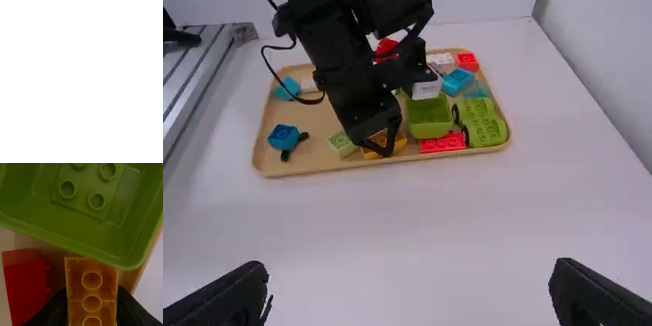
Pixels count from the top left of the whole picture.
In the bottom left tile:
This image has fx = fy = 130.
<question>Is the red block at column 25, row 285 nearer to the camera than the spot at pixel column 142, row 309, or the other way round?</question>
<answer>the spot at pixel column 142, row 309</answer>
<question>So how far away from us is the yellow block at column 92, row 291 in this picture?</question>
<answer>8.3 cm</answer>
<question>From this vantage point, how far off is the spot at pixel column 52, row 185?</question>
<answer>7.0 cm</answer>
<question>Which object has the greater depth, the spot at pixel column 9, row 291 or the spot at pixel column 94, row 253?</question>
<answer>the spot at pixel column 9, row 291</answer>
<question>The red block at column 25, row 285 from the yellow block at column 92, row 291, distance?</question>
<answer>4.0 cm</answer>
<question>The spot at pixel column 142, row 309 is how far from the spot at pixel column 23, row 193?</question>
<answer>7.9 cm</answer>
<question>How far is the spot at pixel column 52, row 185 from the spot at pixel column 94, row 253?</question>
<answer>4.4 cm</answer>
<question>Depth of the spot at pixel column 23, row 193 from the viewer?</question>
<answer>6.6 cm</answer>
